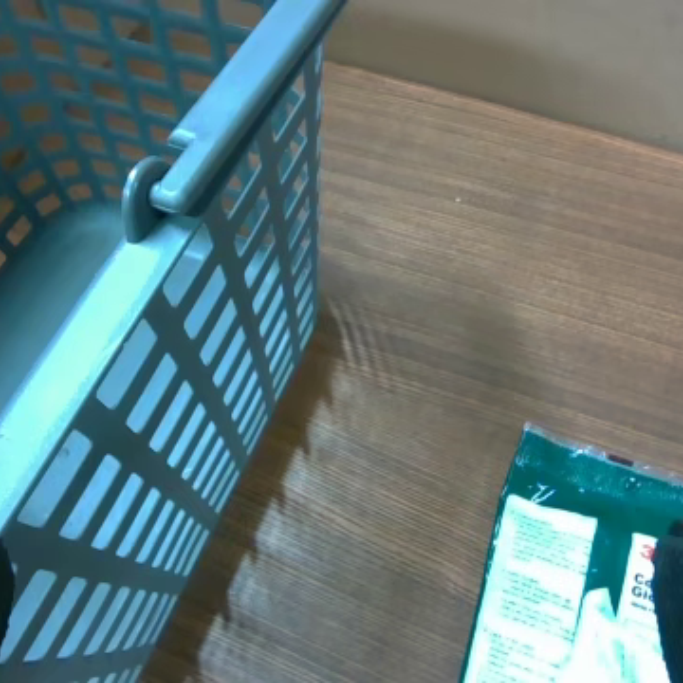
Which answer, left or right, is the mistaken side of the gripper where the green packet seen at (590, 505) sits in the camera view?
left
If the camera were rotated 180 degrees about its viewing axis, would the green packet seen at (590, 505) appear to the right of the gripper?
no
